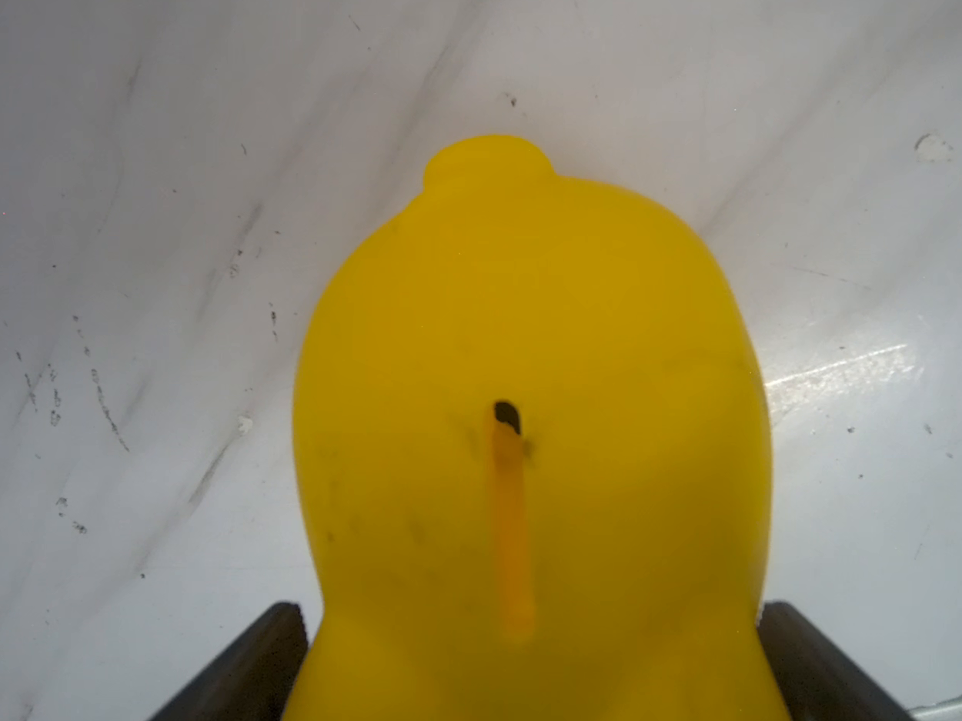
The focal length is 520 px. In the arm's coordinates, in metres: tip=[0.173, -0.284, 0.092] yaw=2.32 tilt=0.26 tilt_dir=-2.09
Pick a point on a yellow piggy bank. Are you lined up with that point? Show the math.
Yellow piggy bank: pixel (532, 452)
Where the gripper would land: (532, 634)
Offset right in the image ≈ 0.001 m
Offset up in the image ≈ 0.039 m
Image right, in the arm's axes = (cos(yaw), sin(yaw)) = (cos(2.32), sin(2.32)) = (-0.681, 0.732)
Image up, in the arm's axes = (-sin(yaw), cos(yaw)) = (-0.732, -0.681)
Move = offset right · image right + offset up · image up = 0.001 · (-0.681, 0.732) + 0.039 · (-0.732, -0.681) = (-0.029, -0.026) m
New position = tip + move = (0.173, -0.284) + (-0.029, -0.026) = (0.144, -0.310) m
Length of the move = √((-0.029)² + (-0.026)²) = 0.039 m
Lined up (within 0.02 m)? 0.039 ≥ 0.02, so no
